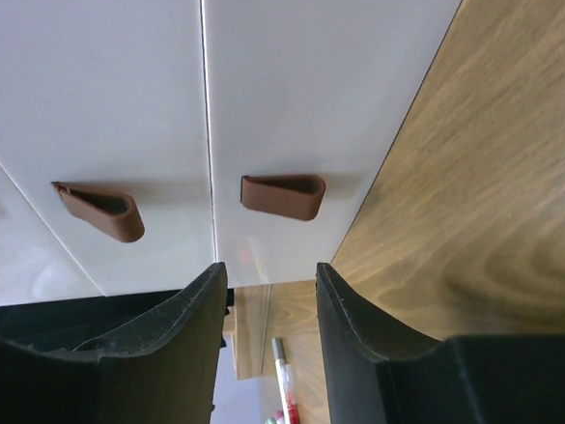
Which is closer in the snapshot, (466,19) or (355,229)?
(466,19)

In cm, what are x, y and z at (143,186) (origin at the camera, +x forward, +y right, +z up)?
(15.9, -5.8, 1.1)

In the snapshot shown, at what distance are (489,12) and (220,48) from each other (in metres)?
0.075

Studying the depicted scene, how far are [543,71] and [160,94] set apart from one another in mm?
105

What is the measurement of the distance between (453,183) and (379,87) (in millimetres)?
42

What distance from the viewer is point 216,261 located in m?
0.228

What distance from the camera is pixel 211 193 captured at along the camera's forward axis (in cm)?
17.0

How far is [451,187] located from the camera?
122 mm

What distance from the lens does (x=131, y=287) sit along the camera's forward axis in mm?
248

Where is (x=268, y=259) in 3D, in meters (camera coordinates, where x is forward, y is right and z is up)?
(0.235, -0.009, -0.029)

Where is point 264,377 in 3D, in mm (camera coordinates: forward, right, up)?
(747, -37, -329)

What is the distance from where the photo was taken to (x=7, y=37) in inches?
3.99

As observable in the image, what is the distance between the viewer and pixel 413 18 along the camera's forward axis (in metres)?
0.113

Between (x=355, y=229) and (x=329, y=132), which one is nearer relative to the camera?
(x=329, y=132)

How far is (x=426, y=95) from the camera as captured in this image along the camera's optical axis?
133mm

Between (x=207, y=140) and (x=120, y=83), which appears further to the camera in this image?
(x=207, y=140)

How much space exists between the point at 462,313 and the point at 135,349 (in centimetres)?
10.0

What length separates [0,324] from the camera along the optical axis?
496 millimetres

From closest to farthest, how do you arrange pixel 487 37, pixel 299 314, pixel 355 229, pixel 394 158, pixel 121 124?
pixel 487 37 < pixel 121 124 < pixel 394 158 < pixel 355 229 < pixel 299 314

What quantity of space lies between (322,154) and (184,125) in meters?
0.056

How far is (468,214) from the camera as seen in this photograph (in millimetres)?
115

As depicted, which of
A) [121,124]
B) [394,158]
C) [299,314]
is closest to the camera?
[121,124]

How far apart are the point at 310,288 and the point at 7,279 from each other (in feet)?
0.693
